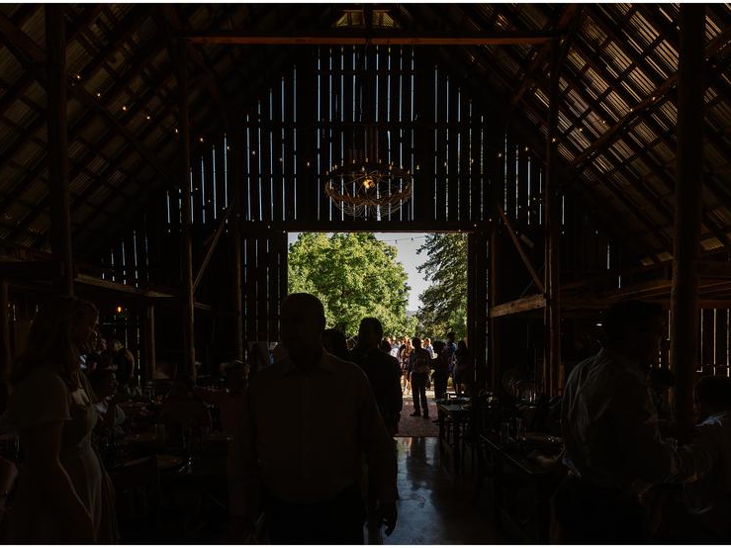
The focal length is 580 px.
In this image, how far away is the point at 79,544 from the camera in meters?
2.32

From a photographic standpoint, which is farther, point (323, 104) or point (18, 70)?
point (323, 104)

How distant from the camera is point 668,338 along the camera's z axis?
14.6 meters

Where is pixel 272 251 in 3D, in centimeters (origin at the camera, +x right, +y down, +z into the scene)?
(-242, -58, 1507)

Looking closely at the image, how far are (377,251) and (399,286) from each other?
225 cm

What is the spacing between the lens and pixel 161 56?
1209 centimetres

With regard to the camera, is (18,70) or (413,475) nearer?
(413,475)

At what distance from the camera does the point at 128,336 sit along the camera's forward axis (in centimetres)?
1514

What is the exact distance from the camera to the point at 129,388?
31.4 feet

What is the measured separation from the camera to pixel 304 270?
94.1 feet

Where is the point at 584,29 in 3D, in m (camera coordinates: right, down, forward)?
(4.11, -4.60, 10.77)

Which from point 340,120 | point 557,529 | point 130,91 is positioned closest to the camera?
point 557,529

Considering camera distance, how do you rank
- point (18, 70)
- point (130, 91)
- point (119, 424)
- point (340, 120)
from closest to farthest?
point (119, 424), point (18, 70), point (130, 91), point (340, 120)

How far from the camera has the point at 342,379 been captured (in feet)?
7.60

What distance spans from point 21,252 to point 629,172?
11963 mm

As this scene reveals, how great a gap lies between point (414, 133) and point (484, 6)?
3621mm

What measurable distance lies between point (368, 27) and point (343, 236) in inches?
788

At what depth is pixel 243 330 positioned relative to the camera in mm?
14882

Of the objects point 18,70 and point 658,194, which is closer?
point 18,70

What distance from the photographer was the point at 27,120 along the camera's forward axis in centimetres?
1062

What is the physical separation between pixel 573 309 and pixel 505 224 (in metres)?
2.49

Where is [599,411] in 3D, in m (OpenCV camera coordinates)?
(0.91, 0.53, 2.23)

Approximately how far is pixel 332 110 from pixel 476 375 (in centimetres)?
781
